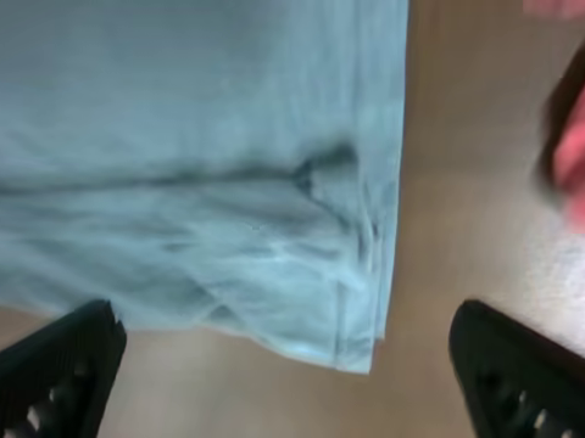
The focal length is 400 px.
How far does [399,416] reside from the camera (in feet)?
0.875

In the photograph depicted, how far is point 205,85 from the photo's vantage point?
0.205 m

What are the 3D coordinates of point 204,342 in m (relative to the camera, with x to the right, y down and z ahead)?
(-0.064, 0.089, 0.284)

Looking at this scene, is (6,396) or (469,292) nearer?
(6,396)

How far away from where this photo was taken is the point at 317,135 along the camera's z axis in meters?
0.202

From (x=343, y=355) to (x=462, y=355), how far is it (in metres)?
0.174

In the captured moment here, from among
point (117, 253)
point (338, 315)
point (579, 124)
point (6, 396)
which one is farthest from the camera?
point (117, 253)

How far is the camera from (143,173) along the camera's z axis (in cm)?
23.7

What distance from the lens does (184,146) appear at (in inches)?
8.78

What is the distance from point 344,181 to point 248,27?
0.089m

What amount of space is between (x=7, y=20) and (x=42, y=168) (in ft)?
0.288

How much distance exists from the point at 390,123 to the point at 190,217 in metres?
0.129

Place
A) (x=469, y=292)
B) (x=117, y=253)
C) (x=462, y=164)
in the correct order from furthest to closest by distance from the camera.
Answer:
(x=117, y=253) > (x=469, y=292) > (x=462, y=164)

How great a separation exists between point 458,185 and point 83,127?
215 millimetres

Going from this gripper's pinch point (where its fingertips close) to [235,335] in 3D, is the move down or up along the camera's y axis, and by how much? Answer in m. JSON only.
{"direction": "down", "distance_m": 0.046}

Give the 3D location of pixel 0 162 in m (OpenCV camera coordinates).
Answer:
(-0.198, -0.039, 0.263)

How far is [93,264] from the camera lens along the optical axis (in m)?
0.280

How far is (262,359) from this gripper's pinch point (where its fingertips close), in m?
0.194

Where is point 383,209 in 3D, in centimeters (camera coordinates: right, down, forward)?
(4.8, -0.5, 20.9)

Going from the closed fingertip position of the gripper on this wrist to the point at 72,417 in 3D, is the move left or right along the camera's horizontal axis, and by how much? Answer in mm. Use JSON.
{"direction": "left", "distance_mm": 44}

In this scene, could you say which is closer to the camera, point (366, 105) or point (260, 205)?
point (366, 105)

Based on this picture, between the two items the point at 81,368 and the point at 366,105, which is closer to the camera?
the point at 81,368

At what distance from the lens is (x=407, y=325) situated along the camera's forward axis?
235mm

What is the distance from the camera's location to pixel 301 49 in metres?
0.186

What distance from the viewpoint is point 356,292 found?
0.769 feet

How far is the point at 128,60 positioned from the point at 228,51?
5.8 cm

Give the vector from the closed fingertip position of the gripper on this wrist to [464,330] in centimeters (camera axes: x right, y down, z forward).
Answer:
(4.1, -0.9, -0.4)
